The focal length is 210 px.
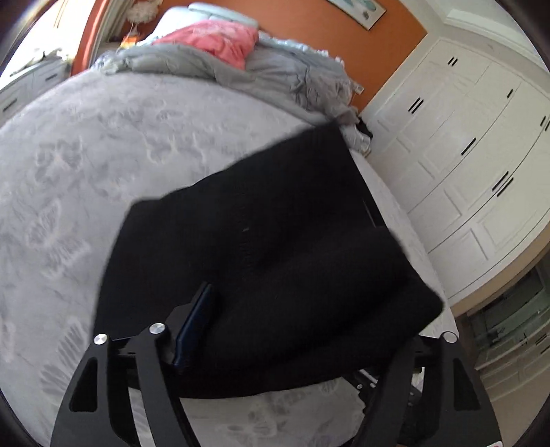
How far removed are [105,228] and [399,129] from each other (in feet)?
7.95

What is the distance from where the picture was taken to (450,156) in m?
1.26

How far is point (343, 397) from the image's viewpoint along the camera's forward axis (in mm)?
236

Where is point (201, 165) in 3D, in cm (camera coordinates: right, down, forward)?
(-15.3, -13.3, 40.5)

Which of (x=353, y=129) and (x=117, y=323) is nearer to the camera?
(x=117, y=323)

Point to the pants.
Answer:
(275,240)

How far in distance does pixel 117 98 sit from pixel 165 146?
0.30 m

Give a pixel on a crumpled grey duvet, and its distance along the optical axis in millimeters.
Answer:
(268, 69), 1080 millimeters

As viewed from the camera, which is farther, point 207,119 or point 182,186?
point 207,119

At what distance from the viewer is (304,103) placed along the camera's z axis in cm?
117.9

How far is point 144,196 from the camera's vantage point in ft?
0.94

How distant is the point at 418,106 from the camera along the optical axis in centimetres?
154.7

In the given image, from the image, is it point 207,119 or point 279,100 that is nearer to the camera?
point 207,119

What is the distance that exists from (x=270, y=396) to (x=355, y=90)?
254.7 centimetres

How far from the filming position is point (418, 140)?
157.2 cm

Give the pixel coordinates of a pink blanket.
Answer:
(213, 37)

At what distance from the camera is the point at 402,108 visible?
5.725 ft

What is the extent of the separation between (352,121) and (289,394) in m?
1.48

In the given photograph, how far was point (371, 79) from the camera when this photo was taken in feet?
5.78

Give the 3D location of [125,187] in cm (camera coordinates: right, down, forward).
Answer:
(-24.0, -6.9, 27.2)
